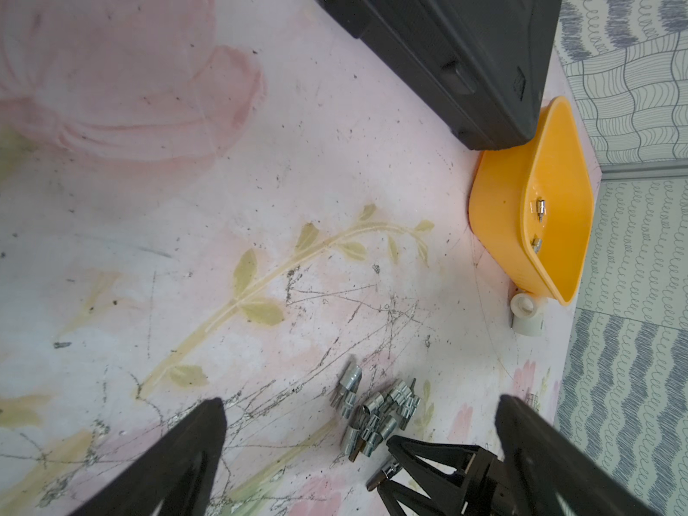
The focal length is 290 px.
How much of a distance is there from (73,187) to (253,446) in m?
0.164

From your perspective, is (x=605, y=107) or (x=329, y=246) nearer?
(x=329, y=246)

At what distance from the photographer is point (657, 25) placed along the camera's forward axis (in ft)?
1.224

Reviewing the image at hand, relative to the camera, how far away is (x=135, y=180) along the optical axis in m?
0.138

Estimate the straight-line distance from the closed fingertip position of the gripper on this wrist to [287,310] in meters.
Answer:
0.108

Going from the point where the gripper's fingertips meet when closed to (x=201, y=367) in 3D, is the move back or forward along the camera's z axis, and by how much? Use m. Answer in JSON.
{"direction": "forward", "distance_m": 0.070}

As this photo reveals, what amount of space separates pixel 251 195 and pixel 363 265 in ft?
0.326

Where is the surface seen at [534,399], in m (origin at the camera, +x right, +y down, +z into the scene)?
(0.365, 0.253, 0.538)

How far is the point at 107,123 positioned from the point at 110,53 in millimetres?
27

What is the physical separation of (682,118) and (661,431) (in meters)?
0.591

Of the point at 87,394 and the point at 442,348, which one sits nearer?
the point at 87,394

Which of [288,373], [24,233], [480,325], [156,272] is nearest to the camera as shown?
[24,233]

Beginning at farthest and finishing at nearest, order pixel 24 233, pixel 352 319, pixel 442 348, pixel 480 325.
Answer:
pixel 480 325, pixel 442 348, pixel 352 319, pixel 24 233

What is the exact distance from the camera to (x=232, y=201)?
0.165 metres

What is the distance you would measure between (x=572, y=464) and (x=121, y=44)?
20.8cm

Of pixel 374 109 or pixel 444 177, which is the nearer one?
pixel 374 109

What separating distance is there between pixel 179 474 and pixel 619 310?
2.979 ft

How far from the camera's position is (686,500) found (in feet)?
1.758

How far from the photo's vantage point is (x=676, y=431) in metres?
0.560

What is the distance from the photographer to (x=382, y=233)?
238mm

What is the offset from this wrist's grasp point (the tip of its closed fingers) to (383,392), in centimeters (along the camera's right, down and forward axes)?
(3.0, 6.4, 16.5)

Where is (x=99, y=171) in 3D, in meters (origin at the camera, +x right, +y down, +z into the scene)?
(-0.105, -0.035, 0.130)

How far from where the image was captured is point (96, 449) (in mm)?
143

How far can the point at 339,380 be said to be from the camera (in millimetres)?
228

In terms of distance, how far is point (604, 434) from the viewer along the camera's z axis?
25.17 inches

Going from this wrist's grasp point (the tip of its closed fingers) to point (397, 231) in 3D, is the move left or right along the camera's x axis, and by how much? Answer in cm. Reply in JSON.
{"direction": "right", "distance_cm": 4.1}

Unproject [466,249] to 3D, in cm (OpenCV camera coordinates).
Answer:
(14.0, -1.0, 32.3)
